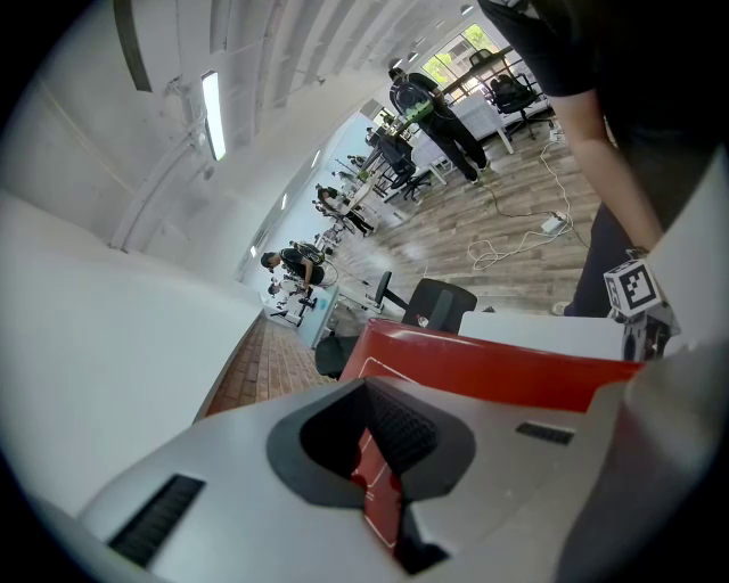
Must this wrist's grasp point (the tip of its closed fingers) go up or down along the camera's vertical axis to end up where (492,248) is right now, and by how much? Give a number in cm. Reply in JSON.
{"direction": "up", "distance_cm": 46.6}

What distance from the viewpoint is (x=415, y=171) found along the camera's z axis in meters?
2.776

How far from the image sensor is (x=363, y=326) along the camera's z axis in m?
2.744

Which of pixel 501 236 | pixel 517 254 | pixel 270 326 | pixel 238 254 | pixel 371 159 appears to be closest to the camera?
pixel 517 254

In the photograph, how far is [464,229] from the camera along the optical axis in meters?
1.725

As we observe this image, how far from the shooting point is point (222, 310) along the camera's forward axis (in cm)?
109.3

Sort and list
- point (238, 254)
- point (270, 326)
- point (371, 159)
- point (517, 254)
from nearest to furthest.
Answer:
point (517, 254)
point (270, 326)
point (238, 254)
point (371, 159)

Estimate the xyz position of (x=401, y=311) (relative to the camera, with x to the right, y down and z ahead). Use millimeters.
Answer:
(486, 236, 2080)

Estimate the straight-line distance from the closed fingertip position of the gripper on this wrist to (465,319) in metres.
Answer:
0.629

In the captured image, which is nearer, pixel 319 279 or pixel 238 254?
pixel 319 279

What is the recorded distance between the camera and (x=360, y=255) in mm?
3723

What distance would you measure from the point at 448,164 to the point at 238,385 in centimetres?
385.6

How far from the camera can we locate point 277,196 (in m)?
2.919

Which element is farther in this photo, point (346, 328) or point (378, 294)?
point (346, 328)

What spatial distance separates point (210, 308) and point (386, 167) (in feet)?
13.370

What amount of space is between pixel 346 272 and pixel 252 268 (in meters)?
2.113

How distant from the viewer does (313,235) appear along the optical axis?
403.6 centimetres

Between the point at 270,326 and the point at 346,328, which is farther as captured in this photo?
the point at 346,328

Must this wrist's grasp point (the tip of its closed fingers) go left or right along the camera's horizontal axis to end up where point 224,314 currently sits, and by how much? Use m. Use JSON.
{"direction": "left", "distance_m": 0.986}

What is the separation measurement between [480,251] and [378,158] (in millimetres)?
3331

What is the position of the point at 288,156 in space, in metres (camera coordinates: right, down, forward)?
(-1.534, -2.841, 2.825)

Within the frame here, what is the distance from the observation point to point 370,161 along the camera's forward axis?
320.4 cm

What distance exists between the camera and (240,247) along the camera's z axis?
2.719m

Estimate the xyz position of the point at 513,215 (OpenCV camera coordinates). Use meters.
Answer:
(1.468, -0.751, 1.255)

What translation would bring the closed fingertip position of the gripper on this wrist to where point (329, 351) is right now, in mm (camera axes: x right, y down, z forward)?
(-207, 305, 885)

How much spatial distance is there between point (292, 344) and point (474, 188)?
2981 mm

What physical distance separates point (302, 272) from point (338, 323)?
1599mm
